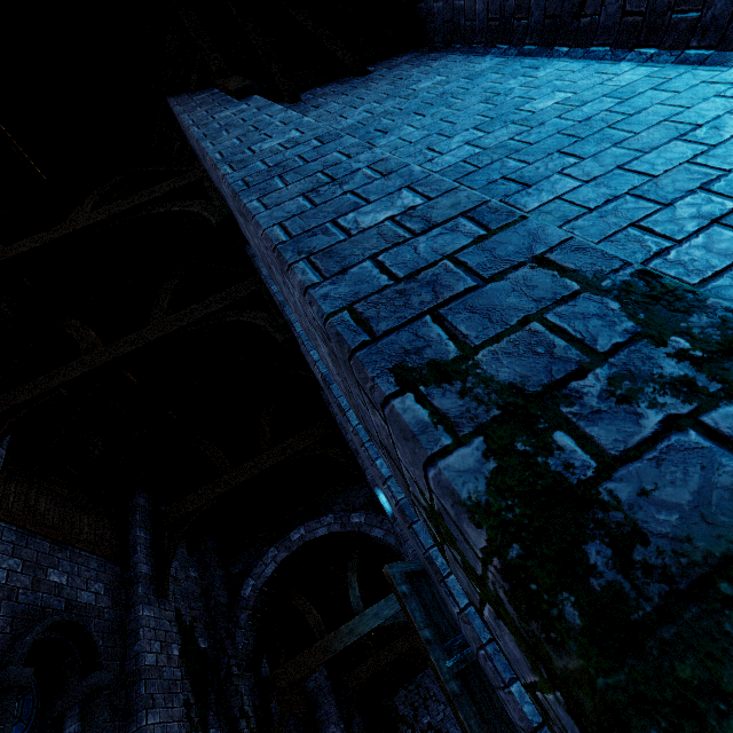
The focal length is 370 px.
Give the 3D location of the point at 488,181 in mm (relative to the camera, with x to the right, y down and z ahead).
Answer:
(681, -1033, 2047)

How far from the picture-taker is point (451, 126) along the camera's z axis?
273 centimetres

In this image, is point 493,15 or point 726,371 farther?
point 493,15

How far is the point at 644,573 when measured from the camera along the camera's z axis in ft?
1.78

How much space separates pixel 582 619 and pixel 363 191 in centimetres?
162

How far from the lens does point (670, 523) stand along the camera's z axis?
0.58 metres

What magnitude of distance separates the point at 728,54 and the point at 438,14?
334 cm

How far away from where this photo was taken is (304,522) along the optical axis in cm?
1011

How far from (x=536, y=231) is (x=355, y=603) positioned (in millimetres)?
10274

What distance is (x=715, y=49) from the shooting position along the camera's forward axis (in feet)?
7.96

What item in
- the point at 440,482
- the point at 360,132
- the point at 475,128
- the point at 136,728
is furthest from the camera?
the point at 136,728

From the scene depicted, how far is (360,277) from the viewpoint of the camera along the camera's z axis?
3.94ft

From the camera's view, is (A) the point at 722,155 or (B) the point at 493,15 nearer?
(A) the point at 722,155

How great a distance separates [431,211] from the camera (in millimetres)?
1385

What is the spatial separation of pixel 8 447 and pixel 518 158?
25.6 ft

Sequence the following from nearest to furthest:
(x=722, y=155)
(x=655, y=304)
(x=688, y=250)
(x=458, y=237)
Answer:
(x=655, y=304), (x=458, y=237), (x=688, y=250), (x=722, y=155)

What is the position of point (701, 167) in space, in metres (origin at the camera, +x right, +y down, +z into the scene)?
(1.54, -0.91, 1.69)

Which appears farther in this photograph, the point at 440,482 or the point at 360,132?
the point at 360,132

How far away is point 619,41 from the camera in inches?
114

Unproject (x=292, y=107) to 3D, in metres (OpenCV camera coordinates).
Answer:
(-0.86, -3.02, 4.27)

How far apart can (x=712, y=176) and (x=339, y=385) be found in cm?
191

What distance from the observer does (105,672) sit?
5.03 metres

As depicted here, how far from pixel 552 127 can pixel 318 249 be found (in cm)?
197
